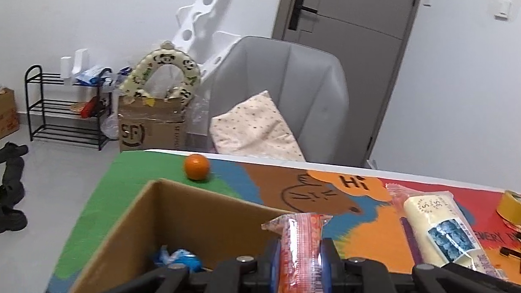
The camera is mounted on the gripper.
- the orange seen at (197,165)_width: 4.2 cm
